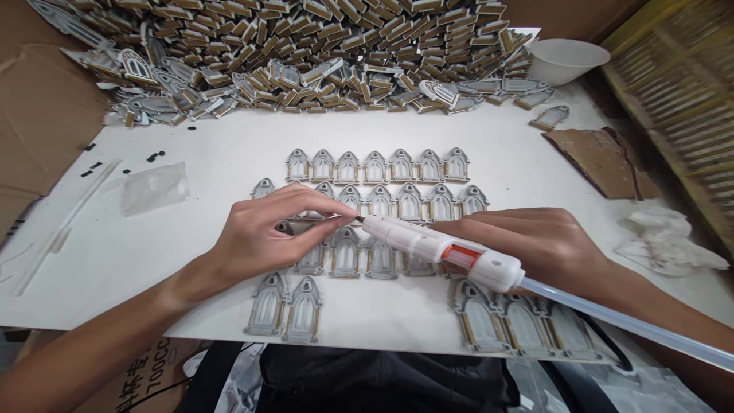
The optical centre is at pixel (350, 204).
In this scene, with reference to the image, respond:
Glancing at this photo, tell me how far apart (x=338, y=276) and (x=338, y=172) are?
0.180 meters

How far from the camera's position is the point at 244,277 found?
16.0cm

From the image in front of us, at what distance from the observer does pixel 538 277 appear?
0.400ft

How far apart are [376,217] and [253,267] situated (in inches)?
4.71

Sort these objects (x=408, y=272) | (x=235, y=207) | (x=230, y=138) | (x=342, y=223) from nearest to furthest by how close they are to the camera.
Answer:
1. (x=235, y=207)
2. (x=342, y=223)
3. (x=408, y=272)
4. (x=230, y=138)

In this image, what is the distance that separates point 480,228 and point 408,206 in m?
0.109

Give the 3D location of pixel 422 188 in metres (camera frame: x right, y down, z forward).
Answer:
(0.098, -0.029, 0.246)

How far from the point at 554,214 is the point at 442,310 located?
6.15 inches

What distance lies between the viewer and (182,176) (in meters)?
0.276

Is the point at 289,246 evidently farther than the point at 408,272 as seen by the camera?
No

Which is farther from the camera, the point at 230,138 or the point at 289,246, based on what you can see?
the point at 230,138

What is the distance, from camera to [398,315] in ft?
0.616

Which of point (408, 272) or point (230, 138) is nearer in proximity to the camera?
point (408, 272)

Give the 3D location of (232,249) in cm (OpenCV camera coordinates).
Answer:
(-9.2, 4.7, 14.0)

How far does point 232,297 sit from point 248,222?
0.511ft

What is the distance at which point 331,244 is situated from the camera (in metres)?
0.215

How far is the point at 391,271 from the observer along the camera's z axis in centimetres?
19.9

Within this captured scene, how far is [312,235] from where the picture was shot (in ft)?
0.542

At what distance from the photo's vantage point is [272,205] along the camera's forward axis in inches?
5.32

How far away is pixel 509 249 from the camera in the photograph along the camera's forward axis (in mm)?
123

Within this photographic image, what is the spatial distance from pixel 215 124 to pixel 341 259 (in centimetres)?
38.4

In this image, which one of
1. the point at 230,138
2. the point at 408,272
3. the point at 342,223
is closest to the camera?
the point at 342,223

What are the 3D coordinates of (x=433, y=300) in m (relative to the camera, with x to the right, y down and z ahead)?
(0.088, 0.135, 0.191)
